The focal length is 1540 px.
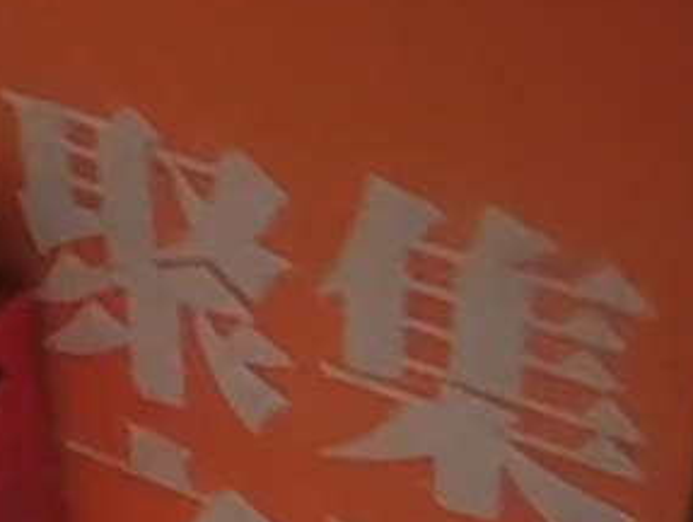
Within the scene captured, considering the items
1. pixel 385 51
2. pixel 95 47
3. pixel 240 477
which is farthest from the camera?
pixel 240 477

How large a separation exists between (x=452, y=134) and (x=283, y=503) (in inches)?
17.69

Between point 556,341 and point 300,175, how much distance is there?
263mm

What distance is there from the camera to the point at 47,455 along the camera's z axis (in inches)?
63.23

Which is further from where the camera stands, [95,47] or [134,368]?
[134,368]

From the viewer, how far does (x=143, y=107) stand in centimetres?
138.7

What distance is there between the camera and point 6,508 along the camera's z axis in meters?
1.590

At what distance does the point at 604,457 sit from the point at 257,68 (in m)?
0.438

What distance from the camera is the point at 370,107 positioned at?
1.280 metres

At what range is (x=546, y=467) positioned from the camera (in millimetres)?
1322

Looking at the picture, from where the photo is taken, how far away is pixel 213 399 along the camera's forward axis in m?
1.491

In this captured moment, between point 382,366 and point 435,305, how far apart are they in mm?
93

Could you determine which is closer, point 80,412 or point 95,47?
point 95,47

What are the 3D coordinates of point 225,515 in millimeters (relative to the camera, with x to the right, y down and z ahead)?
(-123, 260, 1554)

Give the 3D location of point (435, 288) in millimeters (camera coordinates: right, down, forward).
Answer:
(74, 24, 1291)

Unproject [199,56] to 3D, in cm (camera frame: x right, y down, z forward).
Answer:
(-12.7, -17.5, 133.7)

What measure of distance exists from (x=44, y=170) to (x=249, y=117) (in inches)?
9.53

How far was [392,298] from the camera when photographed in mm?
1324

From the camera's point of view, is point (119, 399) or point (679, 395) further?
point (119, 399)

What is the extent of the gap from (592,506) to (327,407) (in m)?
0.262

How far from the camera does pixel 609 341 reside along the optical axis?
1.235 m

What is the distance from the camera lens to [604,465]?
129.1 cm

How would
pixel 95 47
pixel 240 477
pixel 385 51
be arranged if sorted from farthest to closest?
1. pixel 240 477
2. pixel 95 47
3. pixel 385 51
